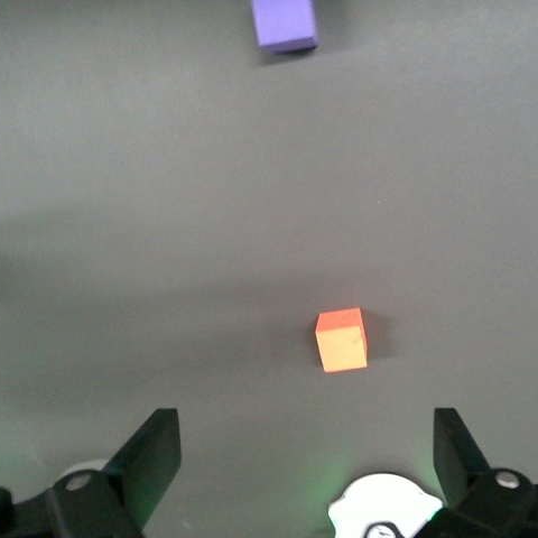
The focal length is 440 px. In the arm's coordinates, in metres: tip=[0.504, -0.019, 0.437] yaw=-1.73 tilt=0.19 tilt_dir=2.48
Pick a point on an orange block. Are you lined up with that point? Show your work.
Orange block: at (340, 330)
Spot straight below the gripper: (345, 222)
Gap right in the image ≈ -0.005 m
Gap up in the image ≈ -0.138 m
Image right, in the arm's axes = (cos(yaw), sin(yaw)) = (cos(-1.73), sin(-1.73)) = (-0.159, -0.987)
Image up, in the arm's axes = (-sin(yaw), cos(yaw)) = (0.987, -0.159)
Move = gap right · image right + gap up · image up = -0.005 · (-0.159, -0.987) + (-0.138) · (0.987, -0.159) = (-0.135, 0.027) m
Goal = tip + move = (0.504, -0.019) + (-0.135, 0.027) = (0.369, 0.008) m
Distance to move = √((-0.135)² + 0.027²) = 0.138 m
Lined up (within 0.02 m)? 0.138 ≥ 0.02, so no
